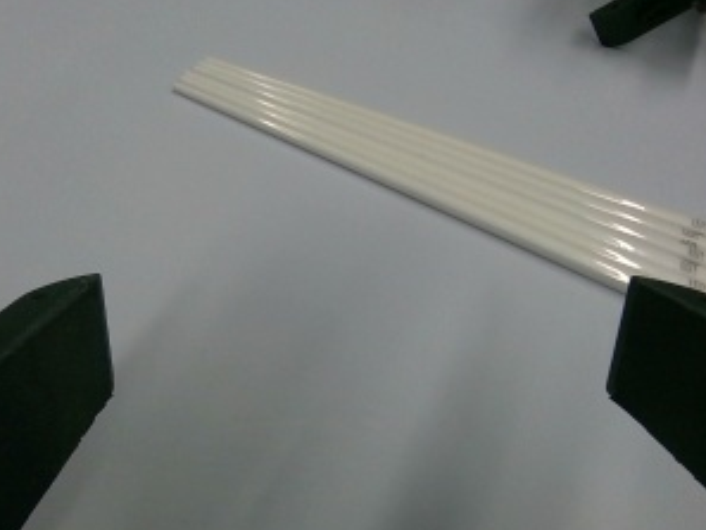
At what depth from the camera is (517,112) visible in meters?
0.239

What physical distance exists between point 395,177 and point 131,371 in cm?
11.9

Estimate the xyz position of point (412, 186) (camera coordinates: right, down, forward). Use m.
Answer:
(0.023, -0.030, 0.202)

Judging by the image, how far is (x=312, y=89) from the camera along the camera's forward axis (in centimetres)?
23.4

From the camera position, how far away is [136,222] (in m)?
0.180

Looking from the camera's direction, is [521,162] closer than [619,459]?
No

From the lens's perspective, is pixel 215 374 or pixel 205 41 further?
pixel 205 41

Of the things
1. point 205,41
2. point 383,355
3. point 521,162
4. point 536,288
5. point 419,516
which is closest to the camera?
point 419,516

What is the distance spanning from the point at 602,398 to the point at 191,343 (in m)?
0.127

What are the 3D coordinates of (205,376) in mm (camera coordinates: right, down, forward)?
(-44, 33, 150)

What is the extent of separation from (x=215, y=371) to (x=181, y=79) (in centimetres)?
14.2

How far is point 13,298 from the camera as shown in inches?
6.18

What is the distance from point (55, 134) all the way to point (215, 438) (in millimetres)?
144

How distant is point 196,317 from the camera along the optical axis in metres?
0.161

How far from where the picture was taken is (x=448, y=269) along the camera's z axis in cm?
18.4

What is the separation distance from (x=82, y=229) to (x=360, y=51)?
0.518ft

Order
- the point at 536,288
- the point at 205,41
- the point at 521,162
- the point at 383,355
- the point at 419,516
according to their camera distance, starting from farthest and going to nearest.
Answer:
the point at 205,41 > the point at 521,162 > the point at 536,288 > the point at 383,355 > the point at 419,516

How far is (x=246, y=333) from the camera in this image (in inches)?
6.30

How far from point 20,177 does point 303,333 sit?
125 millimetres

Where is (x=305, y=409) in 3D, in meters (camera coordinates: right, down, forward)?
(-0.014, 0.042, 0.149)

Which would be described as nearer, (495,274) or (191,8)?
(495,274)

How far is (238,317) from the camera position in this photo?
0.163 metres

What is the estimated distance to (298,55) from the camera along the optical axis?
24.7 cm
